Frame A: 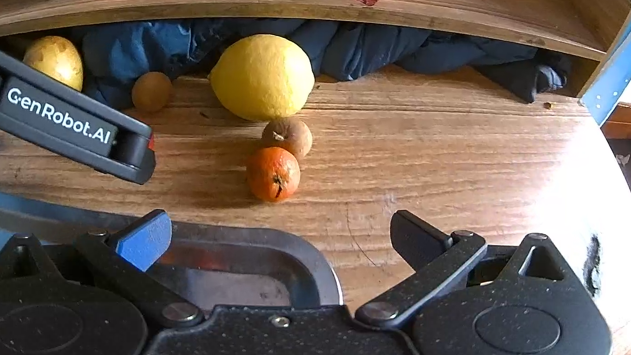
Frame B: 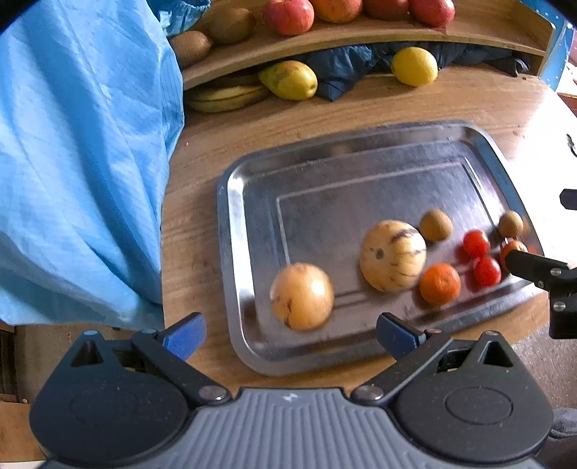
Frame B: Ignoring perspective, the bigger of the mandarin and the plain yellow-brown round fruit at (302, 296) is the plain yellow-brown round fruit.
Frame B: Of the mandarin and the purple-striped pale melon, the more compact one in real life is the mandarin.
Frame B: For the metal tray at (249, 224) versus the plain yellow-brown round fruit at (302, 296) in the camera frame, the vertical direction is up.
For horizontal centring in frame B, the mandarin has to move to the left.
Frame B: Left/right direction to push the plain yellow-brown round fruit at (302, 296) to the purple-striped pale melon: right.
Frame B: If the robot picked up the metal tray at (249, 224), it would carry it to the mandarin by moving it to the right in the frame.
